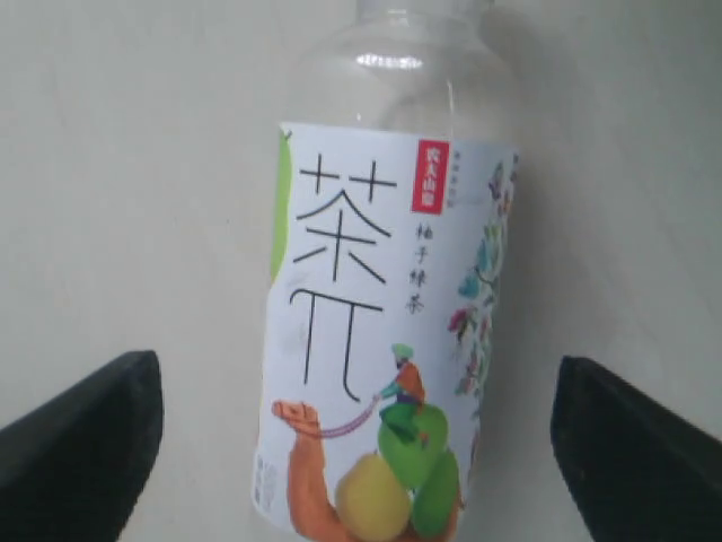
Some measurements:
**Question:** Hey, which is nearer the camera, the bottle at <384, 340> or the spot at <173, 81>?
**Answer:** the bottle at <384, 340>

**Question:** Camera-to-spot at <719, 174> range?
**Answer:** around 0.152 metres

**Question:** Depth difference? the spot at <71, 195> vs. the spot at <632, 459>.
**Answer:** around 0.181 metres

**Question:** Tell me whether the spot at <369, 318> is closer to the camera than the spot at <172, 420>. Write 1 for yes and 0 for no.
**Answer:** 1

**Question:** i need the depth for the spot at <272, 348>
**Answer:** around 0.152 metres

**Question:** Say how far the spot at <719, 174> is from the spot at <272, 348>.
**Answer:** around 0.130 metres

